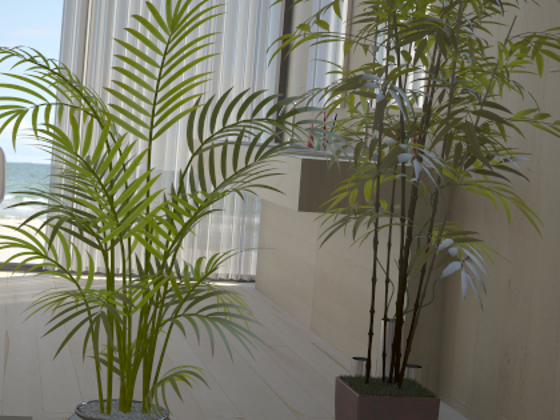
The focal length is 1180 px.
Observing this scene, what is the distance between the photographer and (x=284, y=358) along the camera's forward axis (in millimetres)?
4536

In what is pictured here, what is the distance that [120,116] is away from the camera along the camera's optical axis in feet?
20.4

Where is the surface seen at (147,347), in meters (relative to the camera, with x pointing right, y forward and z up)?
(-0.30, 2.67, -0.31)

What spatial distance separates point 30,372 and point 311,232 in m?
1.72

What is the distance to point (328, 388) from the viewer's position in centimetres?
407

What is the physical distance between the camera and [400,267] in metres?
2.86

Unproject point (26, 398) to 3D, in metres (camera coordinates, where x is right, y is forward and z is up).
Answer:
(-0.77, 3.58, -0.56)

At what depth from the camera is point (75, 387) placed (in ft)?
12.4

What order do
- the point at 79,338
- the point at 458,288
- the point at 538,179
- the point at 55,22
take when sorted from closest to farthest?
the point at 538,179, the point at 458,288, the point at 79,338, the point at 55,22

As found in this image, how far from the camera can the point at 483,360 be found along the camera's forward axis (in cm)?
370

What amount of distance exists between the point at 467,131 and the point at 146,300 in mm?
787

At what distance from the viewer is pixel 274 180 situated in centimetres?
427

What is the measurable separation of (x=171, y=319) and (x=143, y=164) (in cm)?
372

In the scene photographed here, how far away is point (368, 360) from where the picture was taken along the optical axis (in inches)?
113

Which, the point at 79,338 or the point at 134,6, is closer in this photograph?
the point at 79,338

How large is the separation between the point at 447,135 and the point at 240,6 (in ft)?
12.4

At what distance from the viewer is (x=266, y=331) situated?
5.08 m

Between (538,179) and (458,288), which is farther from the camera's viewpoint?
(458,288)

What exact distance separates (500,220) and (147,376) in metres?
1.39

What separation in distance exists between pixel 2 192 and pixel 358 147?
338 cm

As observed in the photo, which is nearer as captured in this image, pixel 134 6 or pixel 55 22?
pixel 134 6

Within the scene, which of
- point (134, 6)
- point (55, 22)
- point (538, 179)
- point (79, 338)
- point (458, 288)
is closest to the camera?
point (538, 179)

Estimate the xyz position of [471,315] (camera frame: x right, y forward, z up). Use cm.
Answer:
(61, 381, -33)
